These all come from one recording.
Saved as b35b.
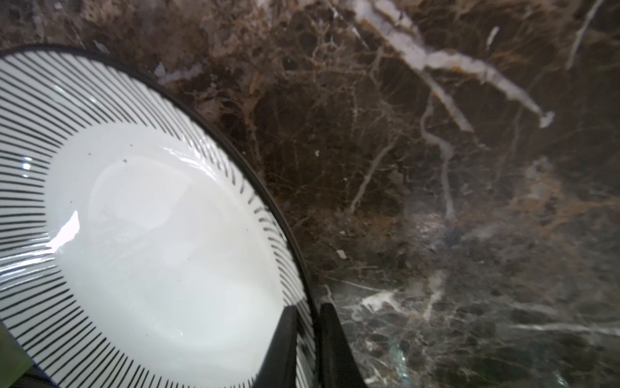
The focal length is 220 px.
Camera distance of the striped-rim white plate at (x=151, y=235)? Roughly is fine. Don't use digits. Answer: twelve centimetres
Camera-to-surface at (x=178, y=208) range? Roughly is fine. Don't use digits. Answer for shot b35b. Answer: eleven centimetres
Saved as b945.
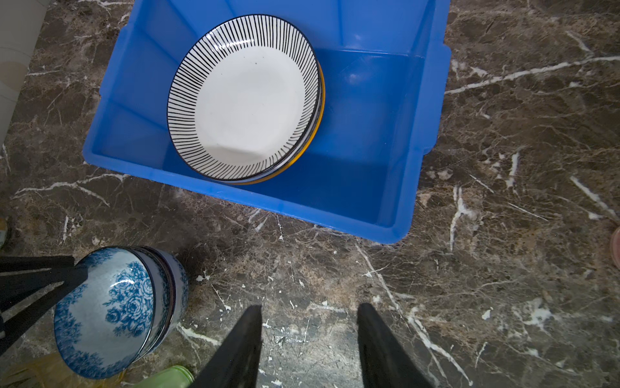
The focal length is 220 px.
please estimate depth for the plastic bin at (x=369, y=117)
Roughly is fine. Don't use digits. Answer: twenty-nine centimetres
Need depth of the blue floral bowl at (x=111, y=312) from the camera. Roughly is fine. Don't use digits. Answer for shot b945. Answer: twenty-six centimetres
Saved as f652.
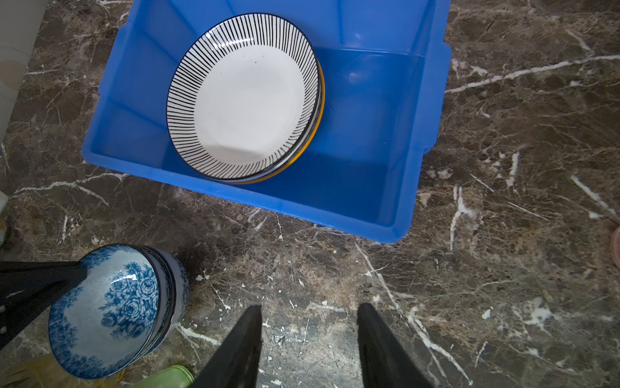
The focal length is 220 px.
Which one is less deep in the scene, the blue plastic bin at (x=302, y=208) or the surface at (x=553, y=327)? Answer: the blue plastic bin at (x=302, y=208)
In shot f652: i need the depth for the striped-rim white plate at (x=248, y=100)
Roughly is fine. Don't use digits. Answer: thirty centimetres
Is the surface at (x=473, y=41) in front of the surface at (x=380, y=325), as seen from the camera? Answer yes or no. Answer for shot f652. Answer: no
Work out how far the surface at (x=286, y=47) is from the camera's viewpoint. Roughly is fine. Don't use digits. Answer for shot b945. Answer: twenty-eight centimetres
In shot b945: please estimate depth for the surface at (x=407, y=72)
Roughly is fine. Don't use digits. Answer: twenty-eight centimetres
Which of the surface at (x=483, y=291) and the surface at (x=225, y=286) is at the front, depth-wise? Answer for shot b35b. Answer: the surface at (x=483, y=291)
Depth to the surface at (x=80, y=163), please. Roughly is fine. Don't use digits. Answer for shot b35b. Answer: eleven centimetres
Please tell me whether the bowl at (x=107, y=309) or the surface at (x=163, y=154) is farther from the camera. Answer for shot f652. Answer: the surface at (x=163, y=154)
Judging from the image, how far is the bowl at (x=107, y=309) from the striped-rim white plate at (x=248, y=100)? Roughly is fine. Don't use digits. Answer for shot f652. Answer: thirty centimetres
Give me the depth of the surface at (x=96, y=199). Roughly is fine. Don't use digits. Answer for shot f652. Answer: thirty-six centimetres
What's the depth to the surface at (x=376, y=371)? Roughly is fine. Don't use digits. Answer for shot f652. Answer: seven centimetres
